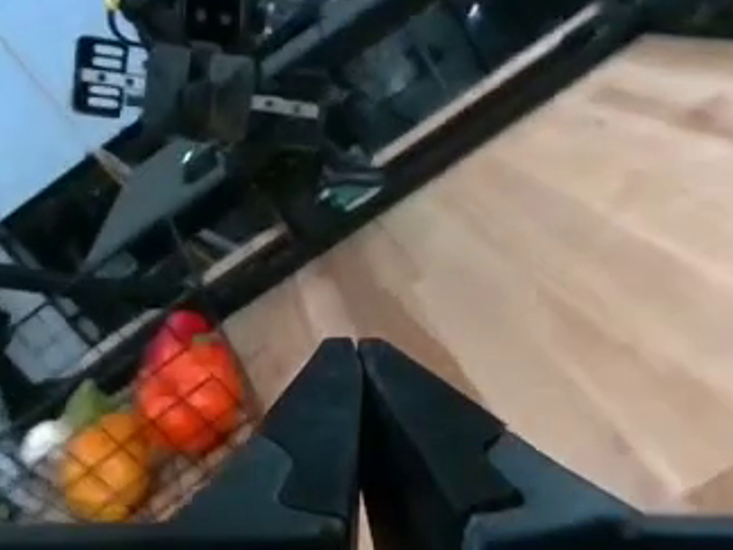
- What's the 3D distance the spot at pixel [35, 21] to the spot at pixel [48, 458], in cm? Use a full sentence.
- In the real scene, the spot at pixel [35, 21] and the spot at pixel [48, 458] are separated by 304.9 centimeters, point to point.
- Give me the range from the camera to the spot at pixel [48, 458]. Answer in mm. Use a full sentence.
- The camera is separated from the spot at pixel [48, 458] by 537 millimeters.
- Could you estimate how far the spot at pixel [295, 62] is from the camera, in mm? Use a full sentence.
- The camera is separated from the spot at pixel [295, 62] by 1010 millimeters.
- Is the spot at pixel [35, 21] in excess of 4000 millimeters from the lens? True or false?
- false
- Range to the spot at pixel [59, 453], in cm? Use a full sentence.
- Measured from the camera, the spot at pixel [59, 453] is 52.5 centimeters away.
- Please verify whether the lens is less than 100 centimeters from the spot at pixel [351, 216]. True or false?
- true
